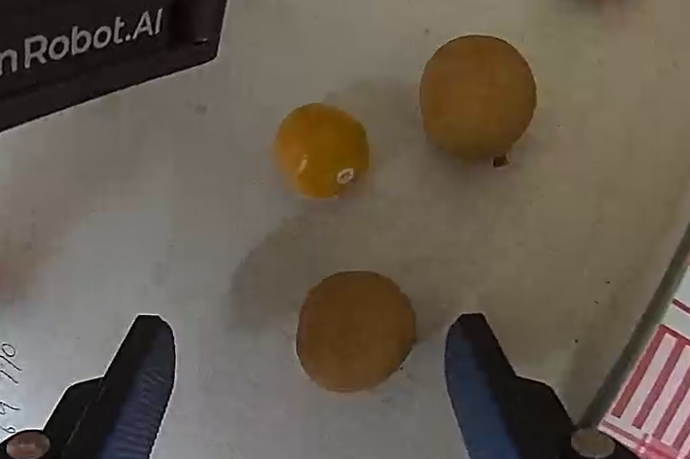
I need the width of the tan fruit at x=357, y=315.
24 millimeters
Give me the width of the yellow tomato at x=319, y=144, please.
19 millimeters
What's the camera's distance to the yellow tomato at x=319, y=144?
126 millimeters
